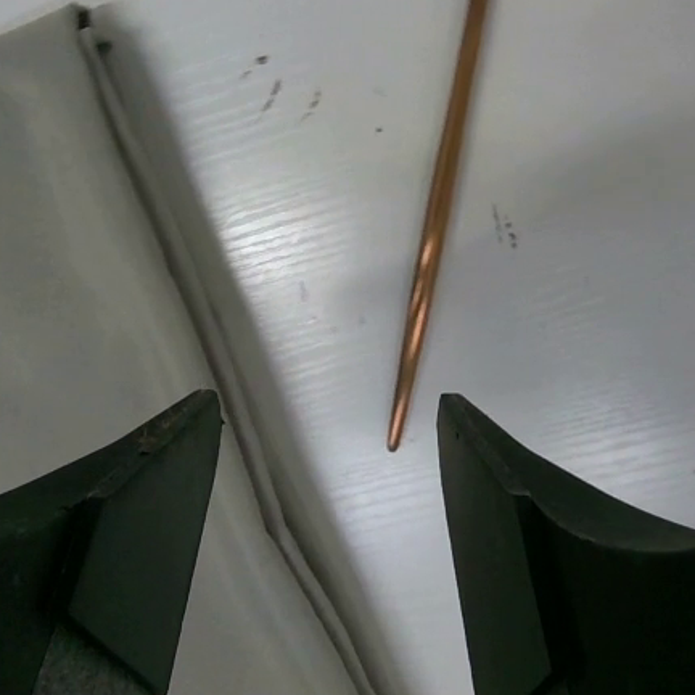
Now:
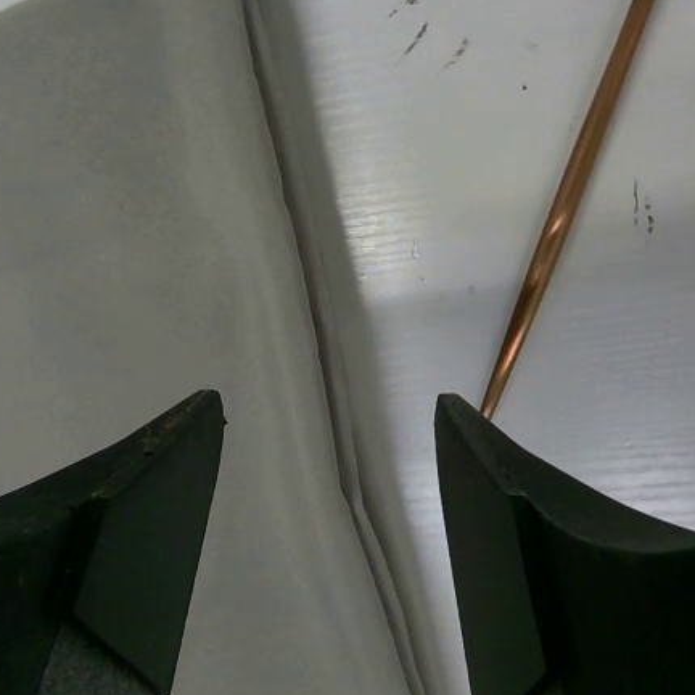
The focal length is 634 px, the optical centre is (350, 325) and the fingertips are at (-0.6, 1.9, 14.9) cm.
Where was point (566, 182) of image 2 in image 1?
[430, 212]
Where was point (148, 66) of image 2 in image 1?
[15, 157]
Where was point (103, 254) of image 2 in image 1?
[2, 340]
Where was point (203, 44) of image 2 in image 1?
[66, 130]
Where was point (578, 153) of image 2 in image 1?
[436, 185]
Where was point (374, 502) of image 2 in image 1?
[304, 536]
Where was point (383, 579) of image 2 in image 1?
[324, 608]
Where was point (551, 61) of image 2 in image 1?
[400, 104]
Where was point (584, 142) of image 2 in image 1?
[440, 174]
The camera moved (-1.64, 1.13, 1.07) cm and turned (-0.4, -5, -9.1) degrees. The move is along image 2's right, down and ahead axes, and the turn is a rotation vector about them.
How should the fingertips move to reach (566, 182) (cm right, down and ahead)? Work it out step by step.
In image 1: (430, 212)
Lens distortion: small
With the camera's turn undone = (430, 212) rotated by (0.4, 5, 9.1) degrees = (505, 224)
Shift in x = 505 - 566 = -61 px
Pixels from centre = 505 - 350 = 155 px
Depth = (focal length * move right - pixels from centre * move ahead) / shift = (634 * (-1.64) - 155 * 1.07) / (-61) = (-1039.76 - 165.85) / (-61) = -1205.61 / (-61) = 19.8 cm
Right of the camera = (x - centre x) * depth / focal length = (566 - 350) * 19.8 / 634 = 6.7 cm
Down from the camera = (y - centre y) * depth / focal length = (182 - 325) * 19.8 / 634 = -4.5 cm
Offset = (right, down, depth) - fingertips = (6.7, -4.5, 19.8) - (-0.6, 1.9, 14.9) = (7.3, -6.4, 4.9) cm
Between the fingers? no
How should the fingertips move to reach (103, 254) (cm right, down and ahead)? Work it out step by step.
In image 1: (2, 340)
Lens distortion: small
With the camera's turn undone = (2, 340) rotated by (0.4, 5, 9.1) degrees = (73, 286)
Shift in y = 286 - 254 = 32 px
Pixels from centre = 286 - 325 = -39 px
Depth = (focal length * move down - pixels from centre * move ahead) / shift = (634 * 1.13 - (-39) * 1.07) / 32 = (716.42 - (-41.73)) / 32 = 758.15 / 32 = 23.7 cm
Right of the camera = (x - centre x) * depth / focal length = (103 - 350) * 23.7 / 634 = -9.2 cm
Down from the camera = (y - centre y) * depth / focal length = (254 - 325) * 23.7 / 634 = -2.7 cm
Offset = (right, down, depth) - fingertips = (-9.2, -2.7, 23.7) - (-0.6, 1.9, 14.9) = (-8.6, -4.6, 8.8) cm
Between the fingers? no
